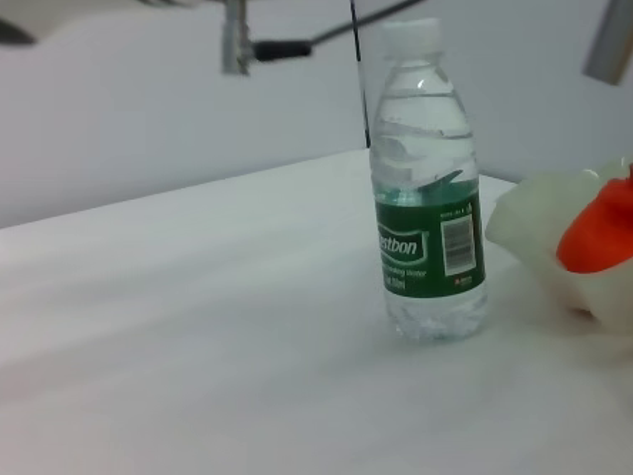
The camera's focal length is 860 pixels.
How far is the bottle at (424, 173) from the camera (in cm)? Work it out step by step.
Physical span ≈ 17.6 cm
Edges: (410, 21), (441, 340)
Apparent span = sqrt((441 - 410)^2 + (340 - 21)^2) = 321 px
Distance = focal length * physical span / apparent span = 860 * 17.6 / 321 = 47.2 cm
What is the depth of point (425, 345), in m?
0.485
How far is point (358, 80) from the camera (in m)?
0.992
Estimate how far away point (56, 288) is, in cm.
63.1
